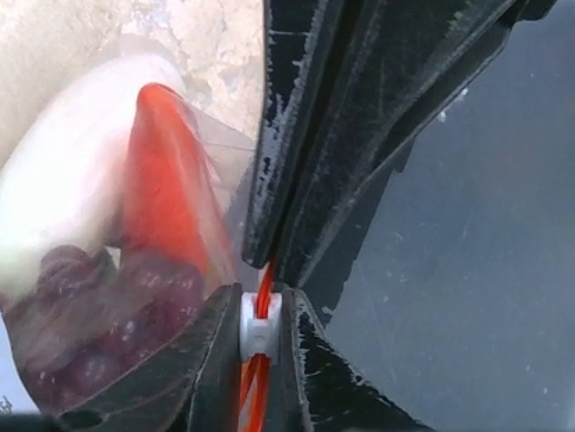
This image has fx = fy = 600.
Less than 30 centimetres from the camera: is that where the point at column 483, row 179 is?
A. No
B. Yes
A. No

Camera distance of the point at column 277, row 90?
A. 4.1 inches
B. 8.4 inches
A. 4.1 inches

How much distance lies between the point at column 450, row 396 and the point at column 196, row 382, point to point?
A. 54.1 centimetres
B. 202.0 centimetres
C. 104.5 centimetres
A. 54.1 centimetres

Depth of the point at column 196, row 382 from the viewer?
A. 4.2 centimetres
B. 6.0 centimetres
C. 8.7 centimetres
C. 8.7 centimetres

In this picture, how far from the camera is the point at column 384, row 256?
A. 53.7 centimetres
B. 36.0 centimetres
A. 53.7 centimetres

